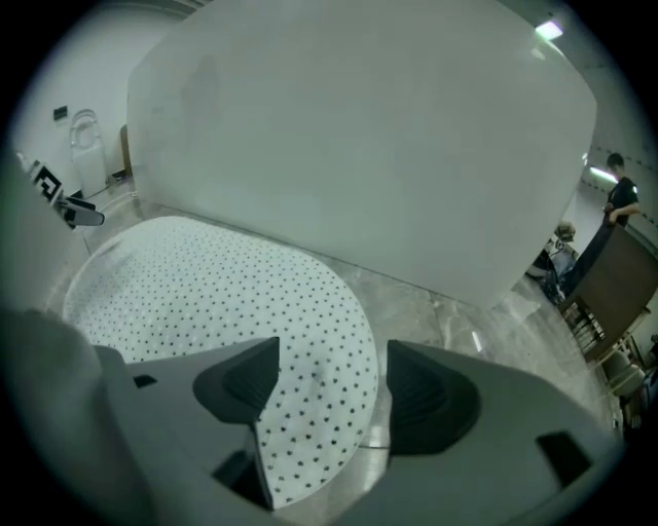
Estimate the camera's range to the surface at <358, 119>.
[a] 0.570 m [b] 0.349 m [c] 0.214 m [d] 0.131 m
c
